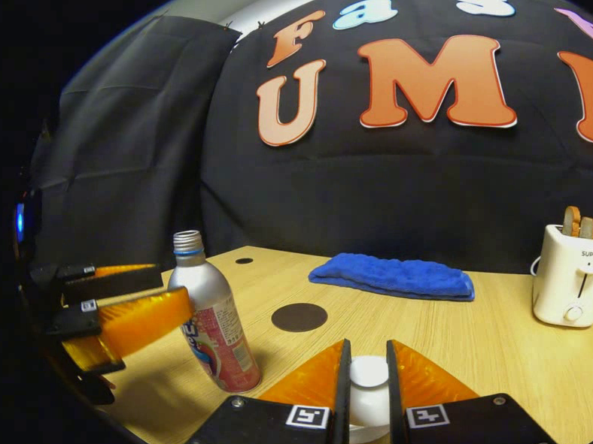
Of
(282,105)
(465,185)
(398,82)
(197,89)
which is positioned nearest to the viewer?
(465,185)

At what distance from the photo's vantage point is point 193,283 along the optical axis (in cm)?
19.1

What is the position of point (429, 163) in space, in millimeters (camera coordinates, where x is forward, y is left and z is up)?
(475, -294, 161)

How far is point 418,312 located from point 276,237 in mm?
571

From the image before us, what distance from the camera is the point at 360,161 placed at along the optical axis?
58.8 cm

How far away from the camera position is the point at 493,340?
21.4 cm

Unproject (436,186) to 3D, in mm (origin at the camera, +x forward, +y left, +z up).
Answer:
(477, -313, 99)

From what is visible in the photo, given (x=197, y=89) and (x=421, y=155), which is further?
(x=197, y=89)

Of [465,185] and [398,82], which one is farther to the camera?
[398,82]

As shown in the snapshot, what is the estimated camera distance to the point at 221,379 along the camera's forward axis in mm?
198

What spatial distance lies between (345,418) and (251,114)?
98.7 cm

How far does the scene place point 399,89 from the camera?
480 millimetres

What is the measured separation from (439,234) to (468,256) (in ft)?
0.324

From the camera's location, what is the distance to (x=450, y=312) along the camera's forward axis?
0.325 m

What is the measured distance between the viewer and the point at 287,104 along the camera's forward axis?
2.388 ft

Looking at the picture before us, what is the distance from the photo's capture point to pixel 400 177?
529mm

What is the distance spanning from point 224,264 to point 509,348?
74.3cm

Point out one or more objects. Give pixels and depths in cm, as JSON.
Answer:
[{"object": "teacup lid", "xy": [368, 373], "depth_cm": 10.1}]
